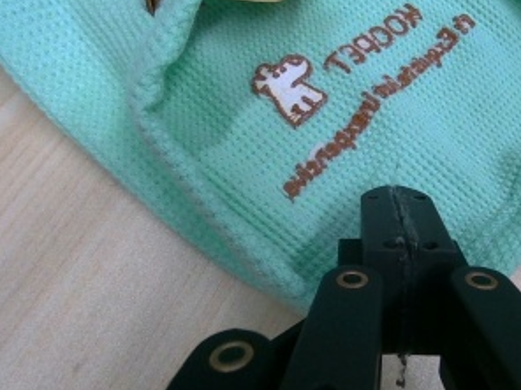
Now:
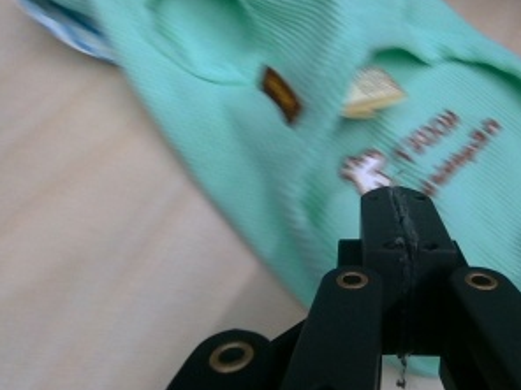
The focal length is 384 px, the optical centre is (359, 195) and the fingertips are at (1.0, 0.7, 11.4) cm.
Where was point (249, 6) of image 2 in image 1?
out of view
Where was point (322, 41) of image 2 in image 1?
out of view
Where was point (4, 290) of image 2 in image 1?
out of view
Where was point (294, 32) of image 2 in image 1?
out of view
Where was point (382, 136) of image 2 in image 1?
[310, 38]
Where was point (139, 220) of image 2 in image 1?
out of view
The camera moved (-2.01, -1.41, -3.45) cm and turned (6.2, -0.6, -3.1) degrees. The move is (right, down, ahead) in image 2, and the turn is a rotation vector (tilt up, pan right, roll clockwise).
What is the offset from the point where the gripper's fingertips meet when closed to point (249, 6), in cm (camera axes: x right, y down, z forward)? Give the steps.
In image 1: out of view, so can't triangulate
Estimated depth ≈ 17.5 cm
Right of the camera = (x − centre x) × depth / focal length = (249 − 359) × 17.5 / 384 = -5.0 cm
Down from the camera = (y − centre y) × depth / focal length = (6 − 195) × 17.5 / 384 = -8.6 cm
From the fingertips = (right, down, depth) − fingertips = (-5.0, -8.6, 17.5) − (1.0, 0.7, 11.4) = (-6.0, -9.3, 6.1) cm
Is that point where the fingertips would close? no
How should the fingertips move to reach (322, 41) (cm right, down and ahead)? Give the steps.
In image 1: out of view, so can't triangulate
Estimated depth ≈ 17.1 cm
Right of the camera = (x − centre x) × depth / focal length = (322 − 359) × 17.1 / 384 = -1.6 cm
Down from the camera = (y − centre y) × depth / focal length = (41 − 195) × 17.1 / 384 = -6.9 cm
From the fingertips = (right, down, depth) − fingertips = (-1.6, -6.9, 17.1) − (1.0, 0.7, 11.4) = (-2.6, -7.6, 5.7) cm
Is that point where the fingertips would close? no
